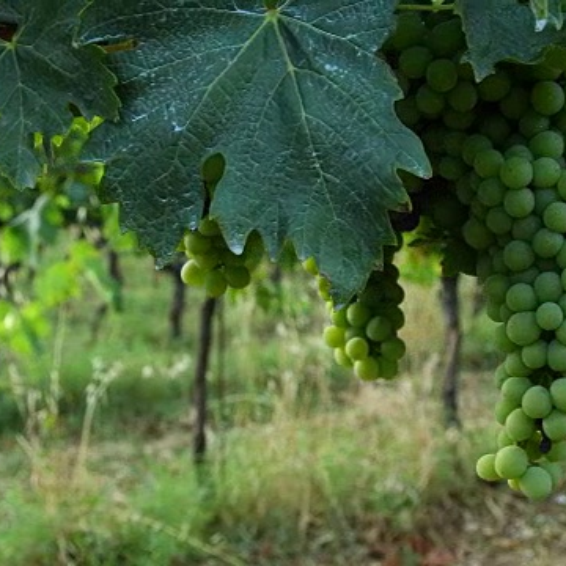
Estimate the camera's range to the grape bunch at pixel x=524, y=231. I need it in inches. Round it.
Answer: Approximately 30 inches
